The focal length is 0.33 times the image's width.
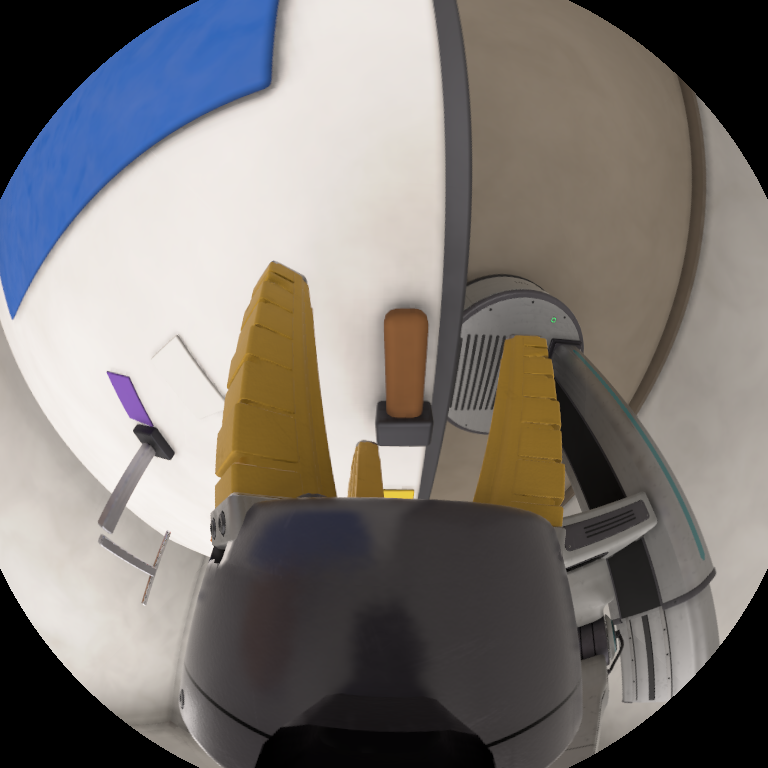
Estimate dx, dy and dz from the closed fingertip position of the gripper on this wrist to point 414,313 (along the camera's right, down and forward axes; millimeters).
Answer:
(13, -33, 14)

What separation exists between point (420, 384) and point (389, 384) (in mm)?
21

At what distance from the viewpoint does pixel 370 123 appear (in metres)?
0.09

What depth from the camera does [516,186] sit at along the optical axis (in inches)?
23.22

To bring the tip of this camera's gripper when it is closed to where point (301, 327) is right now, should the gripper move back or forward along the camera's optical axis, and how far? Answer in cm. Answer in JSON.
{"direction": "back", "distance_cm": 5.5}

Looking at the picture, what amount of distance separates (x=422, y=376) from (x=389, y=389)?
2.5 cm

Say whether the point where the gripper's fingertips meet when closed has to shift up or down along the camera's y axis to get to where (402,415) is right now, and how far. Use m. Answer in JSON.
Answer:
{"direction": "down", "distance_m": 0.032}

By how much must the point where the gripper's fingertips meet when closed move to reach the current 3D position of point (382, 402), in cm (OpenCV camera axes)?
(-0.6, 2.4, 7.1)

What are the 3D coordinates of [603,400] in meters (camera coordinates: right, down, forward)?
(0.525, 0.039, 0.456)

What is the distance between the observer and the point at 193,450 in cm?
28.7

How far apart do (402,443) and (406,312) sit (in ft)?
0.34

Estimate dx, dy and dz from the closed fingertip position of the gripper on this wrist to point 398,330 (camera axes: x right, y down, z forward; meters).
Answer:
(0.004, -0.023, 0.014)

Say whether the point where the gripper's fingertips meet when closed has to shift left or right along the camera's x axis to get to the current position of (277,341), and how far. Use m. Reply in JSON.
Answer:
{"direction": "left", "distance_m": 0.035}

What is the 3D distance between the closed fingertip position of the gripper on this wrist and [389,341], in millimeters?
27

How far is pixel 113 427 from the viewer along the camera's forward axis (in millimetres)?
292

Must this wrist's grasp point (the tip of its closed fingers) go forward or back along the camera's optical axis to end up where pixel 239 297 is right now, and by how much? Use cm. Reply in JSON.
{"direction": "forward", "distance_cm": 2.4}

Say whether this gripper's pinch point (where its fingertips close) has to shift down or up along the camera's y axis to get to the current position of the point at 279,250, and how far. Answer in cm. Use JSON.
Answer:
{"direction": "up", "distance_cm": 7.7}

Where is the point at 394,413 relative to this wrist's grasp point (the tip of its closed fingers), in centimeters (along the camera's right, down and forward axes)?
(0.3, 3.1, 5.5)

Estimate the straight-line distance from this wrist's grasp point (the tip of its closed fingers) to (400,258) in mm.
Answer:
68

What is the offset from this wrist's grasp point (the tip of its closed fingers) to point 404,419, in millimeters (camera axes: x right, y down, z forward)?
(10, 35, 55)
